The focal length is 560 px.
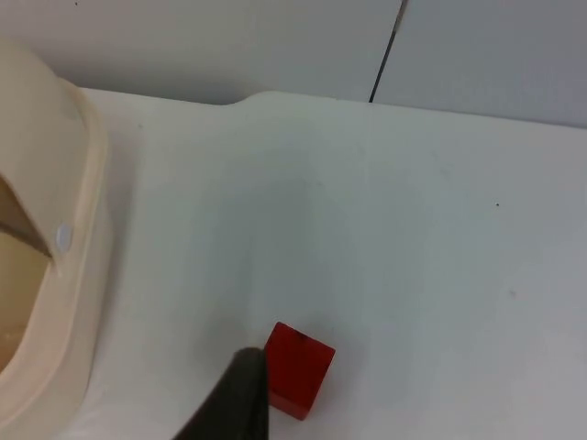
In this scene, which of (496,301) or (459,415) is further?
(496,301)

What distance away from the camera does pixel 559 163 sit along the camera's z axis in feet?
1.902

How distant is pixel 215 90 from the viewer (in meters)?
0.592

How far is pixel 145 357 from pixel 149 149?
0.203 meters

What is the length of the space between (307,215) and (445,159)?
0.520ft

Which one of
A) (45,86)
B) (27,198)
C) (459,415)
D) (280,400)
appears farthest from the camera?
(459,415)

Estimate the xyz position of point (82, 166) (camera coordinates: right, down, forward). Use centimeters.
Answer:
(-13.5, -4.5, 36.0)

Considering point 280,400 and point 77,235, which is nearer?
point 77,235

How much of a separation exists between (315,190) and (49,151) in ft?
0.887

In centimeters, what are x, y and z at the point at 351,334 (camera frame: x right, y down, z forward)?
(5.0, 8.3, 47.3)

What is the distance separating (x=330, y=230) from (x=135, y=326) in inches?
7.53

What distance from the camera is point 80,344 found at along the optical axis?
0.385 m

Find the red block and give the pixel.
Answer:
(298, 368)

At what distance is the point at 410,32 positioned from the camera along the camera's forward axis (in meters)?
0.500

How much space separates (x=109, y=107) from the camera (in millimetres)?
557

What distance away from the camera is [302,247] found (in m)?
0.506

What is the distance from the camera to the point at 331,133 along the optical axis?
56.9 cm

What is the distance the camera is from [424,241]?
1.711ft
